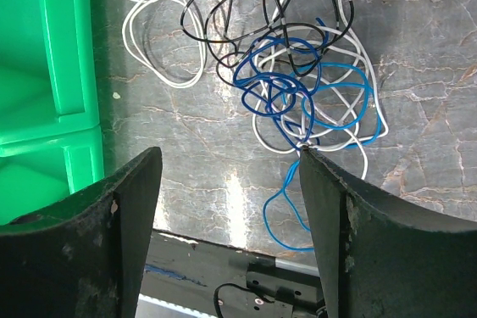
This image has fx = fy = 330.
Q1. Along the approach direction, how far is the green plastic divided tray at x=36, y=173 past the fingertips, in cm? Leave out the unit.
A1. 9.9

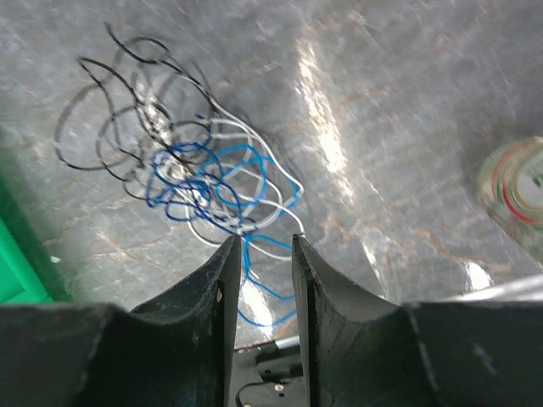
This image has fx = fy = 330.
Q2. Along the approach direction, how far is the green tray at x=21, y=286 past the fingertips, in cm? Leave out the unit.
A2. 2.4

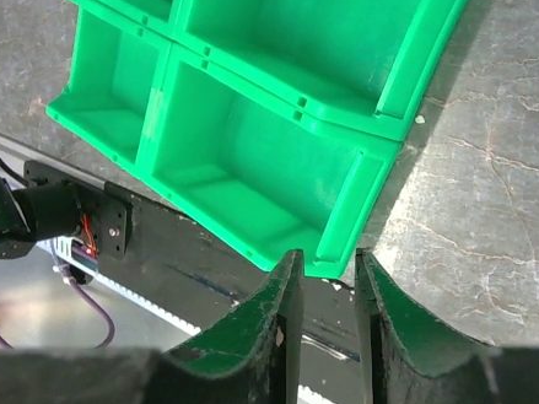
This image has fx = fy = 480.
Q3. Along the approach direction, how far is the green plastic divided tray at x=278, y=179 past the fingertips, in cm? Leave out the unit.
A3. 20.7

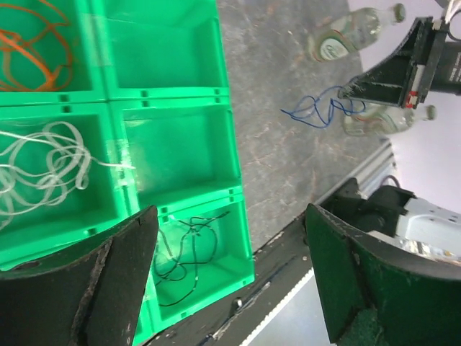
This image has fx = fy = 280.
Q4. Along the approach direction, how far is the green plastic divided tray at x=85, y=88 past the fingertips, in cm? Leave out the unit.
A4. 15.8

